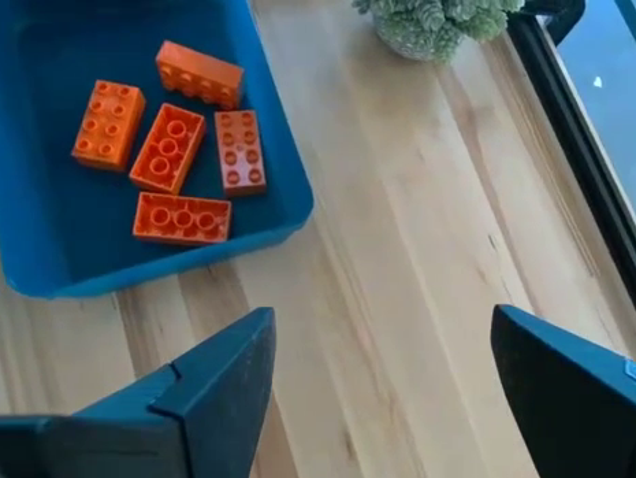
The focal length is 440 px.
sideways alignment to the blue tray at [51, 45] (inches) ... left by 9.9
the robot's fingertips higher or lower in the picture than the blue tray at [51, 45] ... lower
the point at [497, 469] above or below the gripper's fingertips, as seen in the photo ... below
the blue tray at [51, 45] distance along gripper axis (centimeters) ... 29.6
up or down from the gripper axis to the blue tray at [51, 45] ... up
